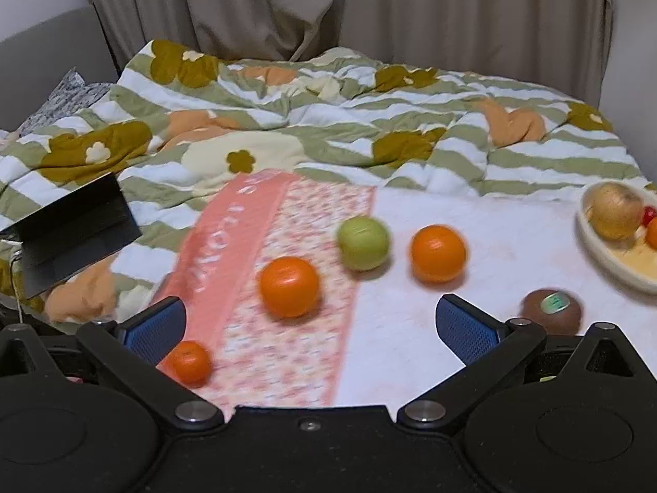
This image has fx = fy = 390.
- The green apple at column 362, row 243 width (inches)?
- About 2.0 inches, judging by the image.
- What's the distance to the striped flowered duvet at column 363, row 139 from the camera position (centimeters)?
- About 92.2 centimeters from the camera.
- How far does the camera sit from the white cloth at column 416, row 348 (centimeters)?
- Roughly 31.2 centimeters from the viewpoint.
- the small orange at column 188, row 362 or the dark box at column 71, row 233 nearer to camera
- That's the small orange.
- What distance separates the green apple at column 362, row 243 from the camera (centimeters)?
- It's about 36.2 centimeters away.
